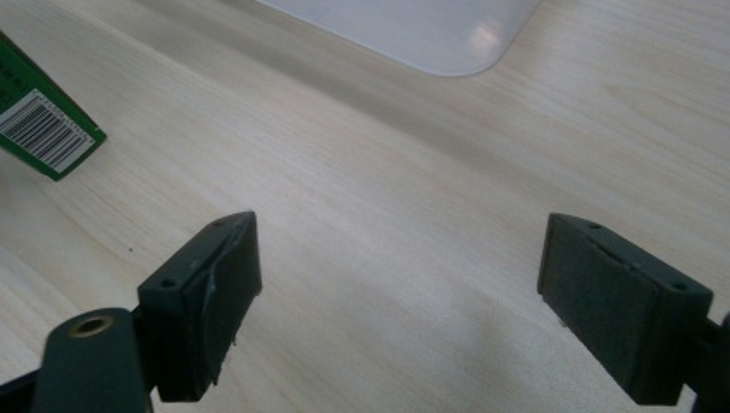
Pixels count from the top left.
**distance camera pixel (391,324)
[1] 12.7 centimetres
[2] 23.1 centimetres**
[1] 12.7 centimetres

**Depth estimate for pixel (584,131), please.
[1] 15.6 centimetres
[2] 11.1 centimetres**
[1] 15.6 centimetres

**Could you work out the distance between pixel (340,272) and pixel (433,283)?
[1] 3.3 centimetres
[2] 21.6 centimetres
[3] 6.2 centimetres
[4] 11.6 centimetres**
[1] 3.3 centimetres

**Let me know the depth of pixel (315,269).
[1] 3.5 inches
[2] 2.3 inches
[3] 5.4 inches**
[3] 5.4 inches

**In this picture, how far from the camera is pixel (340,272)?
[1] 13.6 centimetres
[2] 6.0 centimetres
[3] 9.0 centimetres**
[1] 13.6 centimetres

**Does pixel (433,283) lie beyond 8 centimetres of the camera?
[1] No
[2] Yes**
[2] Yes

